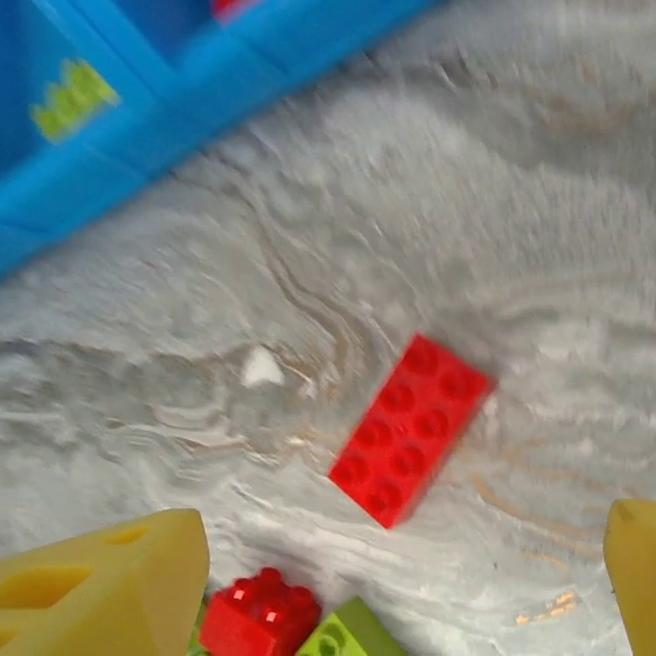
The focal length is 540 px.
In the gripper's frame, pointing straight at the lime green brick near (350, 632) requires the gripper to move down.
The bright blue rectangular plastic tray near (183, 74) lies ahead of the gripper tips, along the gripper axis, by 159 millimetres.
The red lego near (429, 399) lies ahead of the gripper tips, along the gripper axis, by 88 millimetres.
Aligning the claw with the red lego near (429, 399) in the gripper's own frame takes 10 millimetres right and 30 millimetres down.
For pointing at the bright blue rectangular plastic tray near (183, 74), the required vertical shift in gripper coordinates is up.
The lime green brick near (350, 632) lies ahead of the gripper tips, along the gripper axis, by 54 millimetres.
